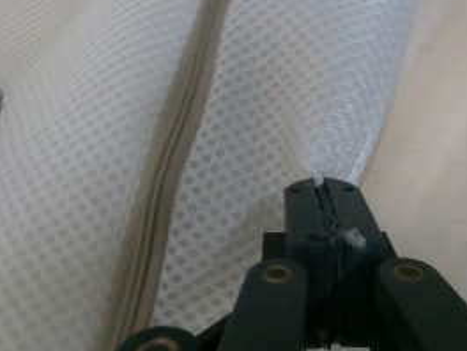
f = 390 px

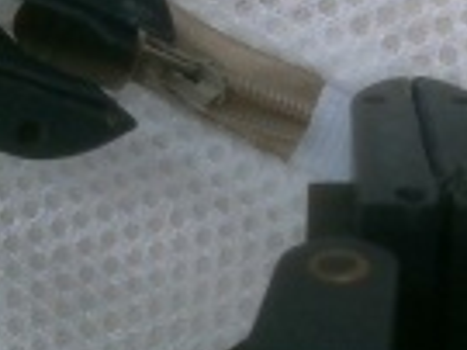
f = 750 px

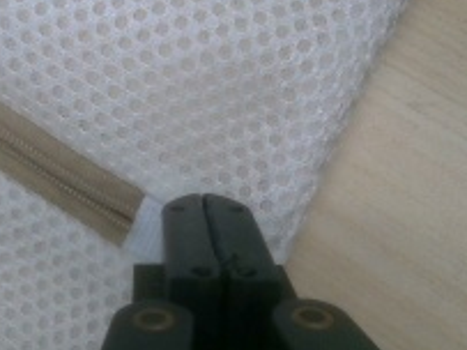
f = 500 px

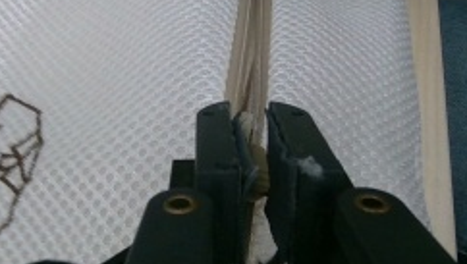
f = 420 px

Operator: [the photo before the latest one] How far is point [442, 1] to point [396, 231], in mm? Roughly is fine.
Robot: That's roughly 50 mm.
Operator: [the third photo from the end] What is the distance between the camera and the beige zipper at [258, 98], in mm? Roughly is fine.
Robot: That's 111 mm.
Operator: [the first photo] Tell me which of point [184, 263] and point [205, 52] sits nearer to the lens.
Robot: Point [184, 263] is closer.
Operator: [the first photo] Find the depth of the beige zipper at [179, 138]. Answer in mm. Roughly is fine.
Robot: Depth: 120 mm.
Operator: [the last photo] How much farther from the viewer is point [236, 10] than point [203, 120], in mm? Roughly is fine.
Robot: By about 85 mm.
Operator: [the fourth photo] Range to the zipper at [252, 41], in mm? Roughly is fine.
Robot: 180 mm or so.
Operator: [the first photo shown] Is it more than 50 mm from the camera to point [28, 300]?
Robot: Yes
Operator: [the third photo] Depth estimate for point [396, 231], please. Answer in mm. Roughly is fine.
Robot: It's 114 mm away.
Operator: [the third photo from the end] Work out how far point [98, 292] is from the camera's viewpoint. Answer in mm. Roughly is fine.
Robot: The depth is 122 mm.
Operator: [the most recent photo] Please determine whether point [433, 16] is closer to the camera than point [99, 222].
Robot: No
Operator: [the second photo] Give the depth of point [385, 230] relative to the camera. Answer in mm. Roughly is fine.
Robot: It's roughly 71 mm from the lens.
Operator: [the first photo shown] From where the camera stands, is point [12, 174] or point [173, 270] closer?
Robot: I'd say point [173, 270].
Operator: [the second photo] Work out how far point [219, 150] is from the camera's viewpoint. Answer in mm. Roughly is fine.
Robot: 114 mm or so.
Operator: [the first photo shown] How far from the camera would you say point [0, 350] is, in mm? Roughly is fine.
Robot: 107 mm from the camera.
